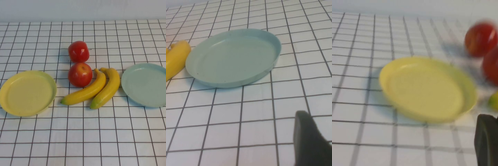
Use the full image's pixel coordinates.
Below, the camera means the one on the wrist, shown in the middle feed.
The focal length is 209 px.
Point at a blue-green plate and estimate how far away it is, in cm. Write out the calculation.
Position in the image: (234, 57)
Endpoints: (187, 70), (281, 46)
Span in the image = sqrt((281 - 187)^2 + (70 - 46)^2) = 97 px
Physical span ≈ 18.9 cm
Distance from the camera = focal length * physical span / span in the image = 209 * 18.9 / 97 = 40.7 cm
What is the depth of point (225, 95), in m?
0.360
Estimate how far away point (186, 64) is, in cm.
41.6
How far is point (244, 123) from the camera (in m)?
0.304
